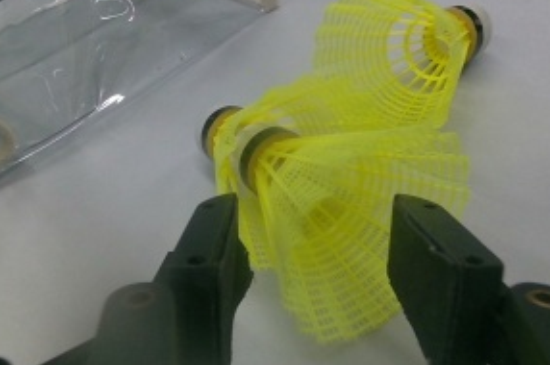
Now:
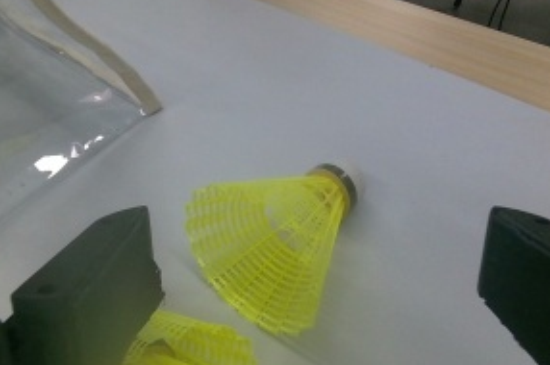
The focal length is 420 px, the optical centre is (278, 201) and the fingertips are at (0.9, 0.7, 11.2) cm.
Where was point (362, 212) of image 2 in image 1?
[485, 63]
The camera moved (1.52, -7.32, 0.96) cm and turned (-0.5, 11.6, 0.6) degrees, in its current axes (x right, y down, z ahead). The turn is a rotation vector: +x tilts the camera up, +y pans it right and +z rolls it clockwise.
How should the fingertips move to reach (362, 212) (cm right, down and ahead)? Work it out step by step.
Same point in image 1: (485, 63)
Lens distortion: small
Corrected for the turn = (485, 63) rotated by (0.5, -11.6, -0.6) degrees = (387, 68)
Disparity in y = 68 - 212 = -144 px
Pixels from centre = 68 - 201 = -133 px
Depth = (focal length * move down - pixels from centre * move ahead) / disparity = (420 * (-7.32) - (-133) * 0.96) / (-144) = (-3074.4 - (-127.68)) / (-144) = -2946.72 / (-144) = 20.5 cm
Right of the camera = (x - centre x) * depth / focal length = (362 - 278) * 20.5 / 420 = 4.1 cm
Down from the camera = (y - centre y) * depth / focal length = (212 - 201) * 20.5 / 420 = 0.5 cm
From the fingertips = (right, down, depth) - fingertips = (4.1, 0.5, 20.5) - (0.9, 0.7, 11.2) = (3.2, -0.2, 9.3) cm
Between the fingers? no
